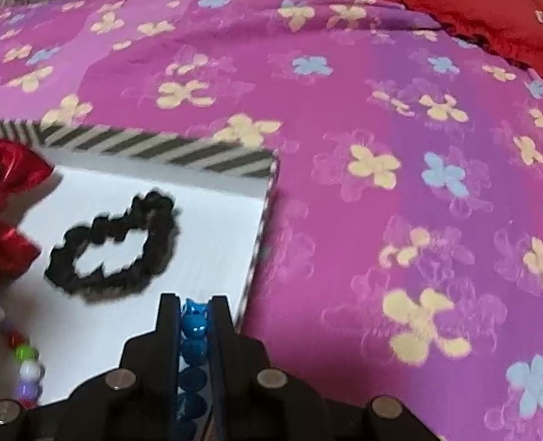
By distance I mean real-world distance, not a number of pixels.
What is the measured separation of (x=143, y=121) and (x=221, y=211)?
108mm

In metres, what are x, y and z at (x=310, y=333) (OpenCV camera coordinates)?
(0.019, 0.050, 0.163)

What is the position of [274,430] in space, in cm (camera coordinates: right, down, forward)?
(0.3, 4.1, 6.5)

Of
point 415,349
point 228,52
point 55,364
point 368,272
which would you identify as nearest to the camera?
point 55,364

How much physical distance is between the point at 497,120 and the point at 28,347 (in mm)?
384

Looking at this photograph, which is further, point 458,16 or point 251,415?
point 458,16

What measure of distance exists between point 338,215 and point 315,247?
1.07 inches

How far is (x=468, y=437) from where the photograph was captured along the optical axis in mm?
132

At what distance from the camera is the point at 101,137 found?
0.192m

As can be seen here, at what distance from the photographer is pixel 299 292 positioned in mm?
176

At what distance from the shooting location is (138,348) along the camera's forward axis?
0.082 meters

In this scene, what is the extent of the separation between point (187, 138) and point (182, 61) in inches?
6.29

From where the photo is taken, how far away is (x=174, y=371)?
0.249 feet

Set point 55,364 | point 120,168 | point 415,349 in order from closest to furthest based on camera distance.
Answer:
point 55,364, point 415,349, point 120,168

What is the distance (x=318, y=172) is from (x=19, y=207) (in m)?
0.187

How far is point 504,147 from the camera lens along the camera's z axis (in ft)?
0.865

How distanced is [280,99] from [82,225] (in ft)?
0.579

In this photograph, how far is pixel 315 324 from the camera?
0.544 feet

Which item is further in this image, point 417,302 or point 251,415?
point 417,302

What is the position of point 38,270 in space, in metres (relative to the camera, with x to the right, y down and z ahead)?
(-0.120, 0.028, 0.167)

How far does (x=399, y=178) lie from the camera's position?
23.0 cm

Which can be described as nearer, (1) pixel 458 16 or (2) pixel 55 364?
(2) pixel 55 364

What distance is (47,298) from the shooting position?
158mm
